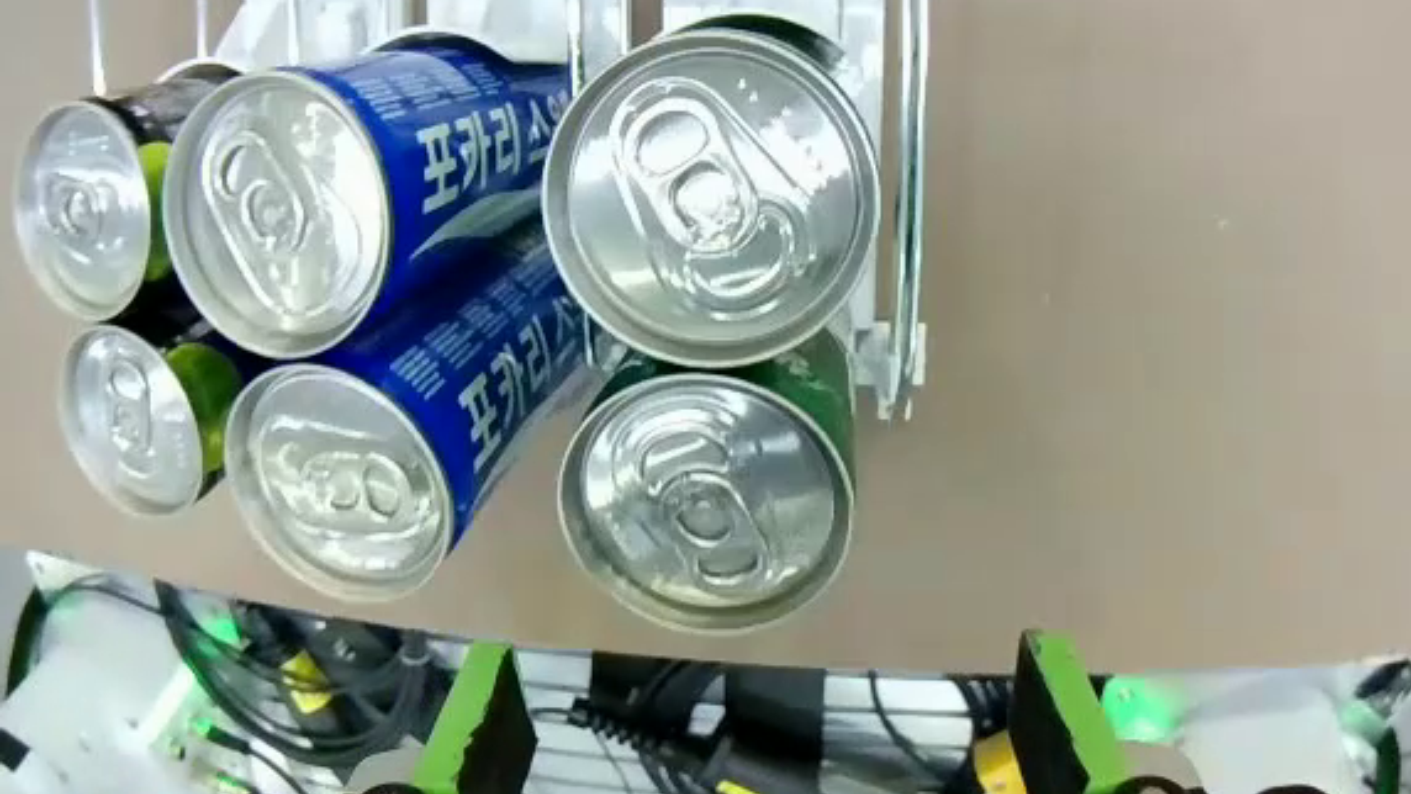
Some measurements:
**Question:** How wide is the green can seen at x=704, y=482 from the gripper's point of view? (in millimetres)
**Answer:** approx. 51 mm

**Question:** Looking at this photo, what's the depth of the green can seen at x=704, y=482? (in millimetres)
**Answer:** approx. 148 mm

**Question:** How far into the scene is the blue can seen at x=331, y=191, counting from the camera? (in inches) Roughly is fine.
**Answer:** approx. 5 in

